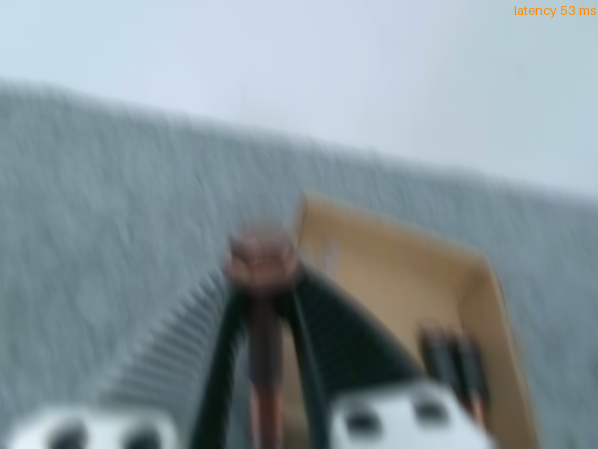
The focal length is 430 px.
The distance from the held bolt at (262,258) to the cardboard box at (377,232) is 0.201 meters.
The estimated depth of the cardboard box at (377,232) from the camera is 0.302 meters.
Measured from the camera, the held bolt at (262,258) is 0.112 meters away.
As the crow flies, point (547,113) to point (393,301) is 0.256 meters.
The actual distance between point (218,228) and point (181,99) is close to 0.139 meters.
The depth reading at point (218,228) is 0.316 meters.
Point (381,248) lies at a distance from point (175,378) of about 0.241 meters.
